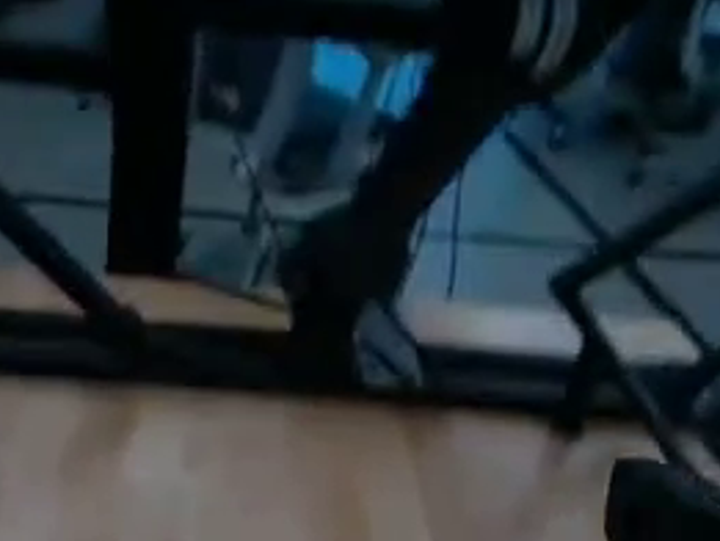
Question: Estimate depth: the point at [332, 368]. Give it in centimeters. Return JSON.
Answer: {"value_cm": 79}

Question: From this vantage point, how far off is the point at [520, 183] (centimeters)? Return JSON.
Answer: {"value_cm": 398}

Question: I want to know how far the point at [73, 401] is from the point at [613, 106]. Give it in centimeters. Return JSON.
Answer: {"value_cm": 450}

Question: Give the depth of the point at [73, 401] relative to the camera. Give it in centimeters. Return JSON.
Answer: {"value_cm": 72}

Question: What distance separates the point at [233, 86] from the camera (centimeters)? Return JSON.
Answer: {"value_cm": 211}

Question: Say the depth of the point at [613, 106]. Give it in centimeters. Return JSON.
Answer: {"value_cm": 487}

